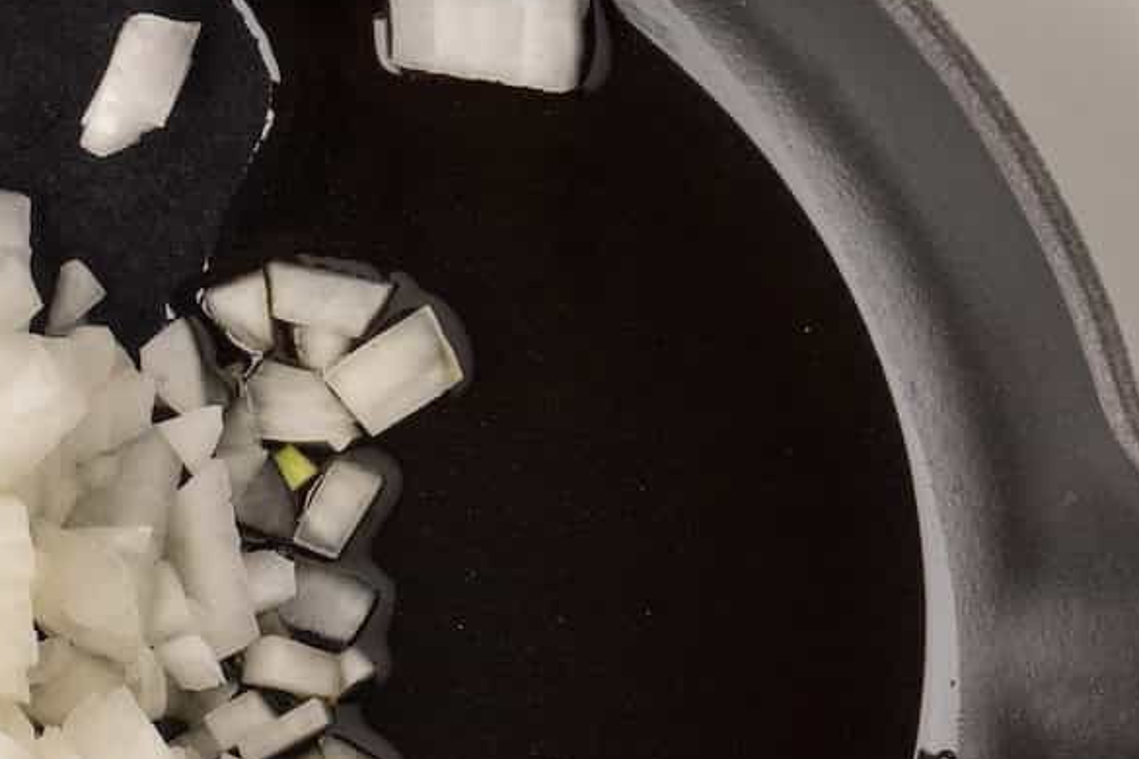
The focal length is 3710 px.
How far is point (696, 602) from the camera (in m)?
0.440
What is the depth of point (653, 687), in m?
0.440
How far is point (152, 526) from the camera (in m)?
0.433
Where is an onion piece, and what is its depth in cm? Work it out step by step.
Pixel: (489, 28)
Edges: (382, 18), (588, 34)
Apparent size = √((588 - 382)² + (34 - 18)²) = 207 px
Actual size ≈ 2.4 cm
Distance = focal length × actual size / apparent size = 3710 × 2.4 / 207 = 43.0 cm
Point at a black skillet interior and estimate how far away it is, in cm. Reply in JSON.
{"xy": [516, 697], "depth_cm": 43.9}
